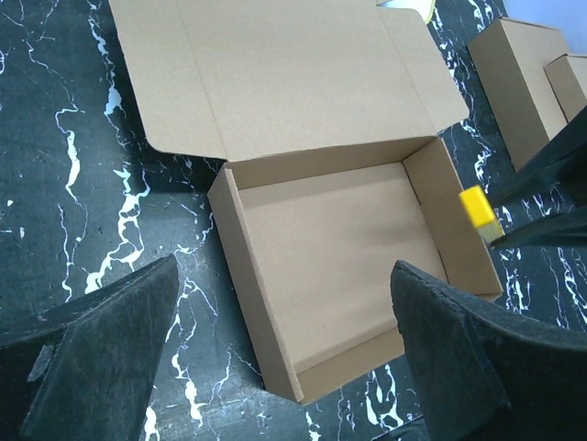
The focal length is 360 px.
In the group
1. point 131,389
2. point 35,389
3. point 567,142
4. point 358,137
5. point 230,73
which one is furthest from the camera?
point 358,137

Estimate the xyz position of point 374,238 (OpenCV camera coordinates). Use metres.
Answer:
(0.097, 0.017, 0.397)

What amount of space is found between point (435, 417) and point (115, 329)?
0.308ft

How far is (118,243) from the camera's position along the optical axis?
288 mm

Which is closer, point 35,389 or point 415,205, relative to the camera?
point 35,389

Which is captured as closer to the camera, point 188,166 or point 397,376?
point 188,166

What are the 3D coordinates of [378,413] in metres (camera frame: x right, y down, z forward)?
(0.088, 0.184, 0.344)

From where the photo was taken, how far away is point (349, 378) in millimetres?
276

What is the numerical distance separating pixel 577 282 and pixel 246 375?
0.542 meters

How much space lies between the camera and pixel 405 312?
128 millimetres

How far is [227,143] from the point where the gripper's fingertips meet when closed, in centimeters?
16.5

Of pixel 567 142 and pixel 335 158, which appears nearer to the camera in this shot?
pixel 567 142

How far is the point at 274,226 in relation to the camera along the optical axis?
0.349m

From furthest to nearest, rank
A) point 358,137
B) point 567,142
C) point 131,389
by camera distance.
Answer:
point 358,137 → point 567,142 → point 131,389

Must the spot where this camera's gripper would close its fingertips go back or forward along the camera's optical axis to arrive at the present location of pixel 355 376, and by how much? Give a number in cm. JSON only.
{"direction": "forward", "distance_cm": 13.0}

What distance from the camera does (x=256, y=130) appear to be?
0.989 ft

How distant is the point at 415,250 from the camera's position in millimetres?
418

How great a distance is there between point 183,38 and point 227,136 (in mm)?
98

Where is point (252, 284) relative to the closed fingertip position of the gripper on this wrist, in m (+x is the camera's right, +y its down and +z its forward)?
(-0.024, 0.028, 0.127)

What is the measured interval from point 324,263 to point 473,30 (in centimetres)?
53.8

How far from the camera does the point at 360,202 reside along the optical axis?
1.323 feet

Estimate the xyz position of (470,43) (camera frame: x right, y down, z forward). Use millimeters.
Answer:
(303, -296, 588)

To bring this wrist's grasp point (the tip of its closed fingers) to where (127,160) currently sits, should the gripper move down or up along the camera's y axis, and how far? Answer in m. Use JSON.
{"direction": "up", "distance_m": 0.073}

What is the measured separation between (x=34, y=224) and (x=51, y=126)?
0.273 feet

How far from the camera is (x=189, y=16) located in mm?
314

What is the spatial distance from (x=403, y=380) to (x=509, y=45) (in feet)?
1.667

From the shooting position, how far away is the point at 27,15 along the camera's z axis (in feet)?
1.002
